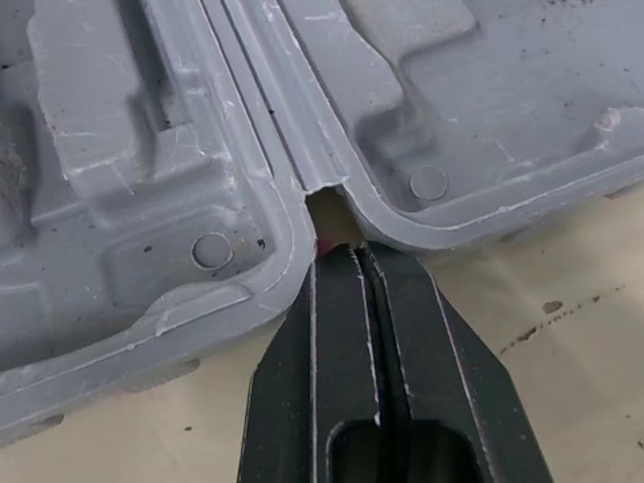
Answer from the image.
- Next, the distance between the point at [91, 80] and the point at [306, 181].
1: 3.3cm 2: 5.1cm
- 2
- Answer this for the image: the point at [411, 45] closer to the camera than the point at [306, 181]?
1: Yes 2: No
- 2
- How far away does the point at [91, 80] sit from the point where this was shot?
1: 6.3cm 2: 10.7cm 3: 18.1cm 4: 3.7cm
- 2
- Between the point at [482, 200] and the point at [418, 62], which is at greater depth?
1: the point at [482, 200] 2: the point at [418, 62]
- 2
